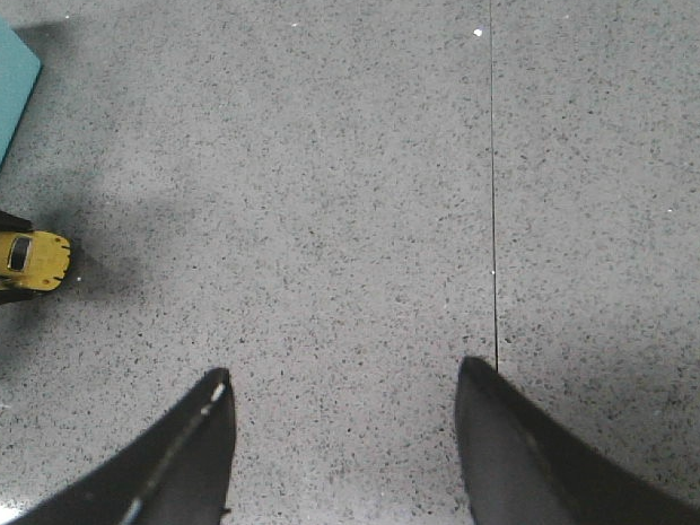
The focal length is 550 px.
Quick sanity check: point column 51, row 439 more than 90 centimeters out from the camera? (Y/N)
N.
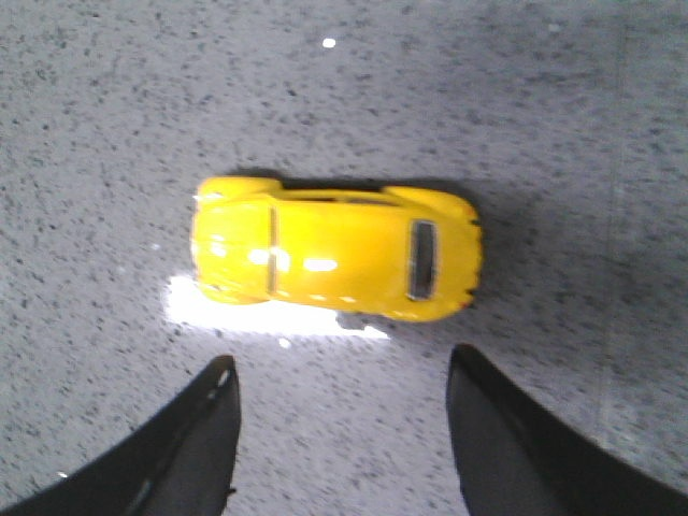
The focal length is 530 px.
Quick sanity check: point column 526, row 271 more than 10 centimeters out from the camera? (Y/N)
Y.
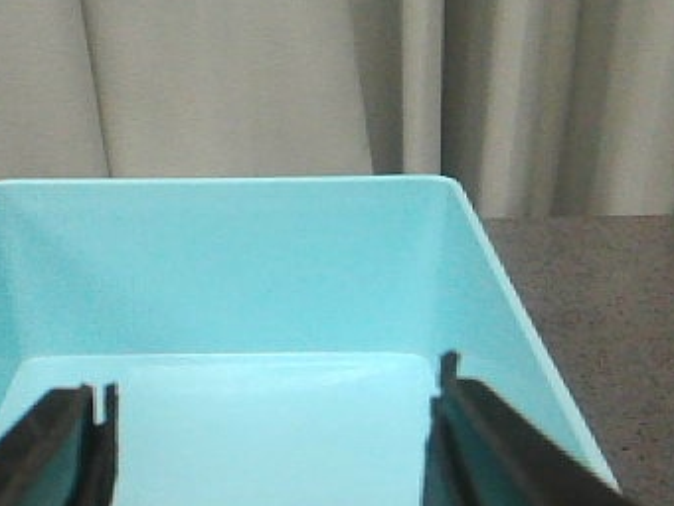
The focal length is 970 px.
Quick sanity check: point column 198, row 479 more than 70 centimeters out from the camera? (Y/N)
N.
